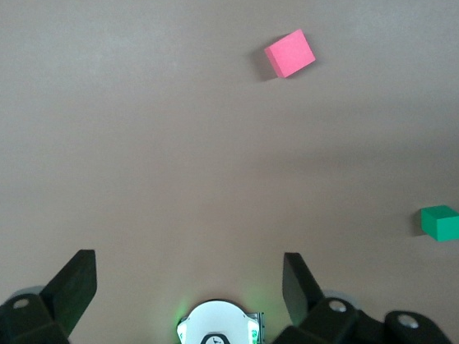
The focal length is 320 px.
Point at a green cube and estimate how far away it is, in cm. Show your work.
Pixel: (442, 222)
Endpoints: (442, 205), (442, 240)
Size in pixels = 240 − 205 = 35 px
Real size ≈ 7.3 cm
Distance from the camera = focal length × real size ÷ size in pixels = 320 × 7.3 ÷ 35 = 66.7 cm
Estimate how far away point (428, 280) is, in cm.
70.1
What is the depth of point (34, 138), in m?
0.653
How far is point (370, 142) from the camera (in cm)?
63.1
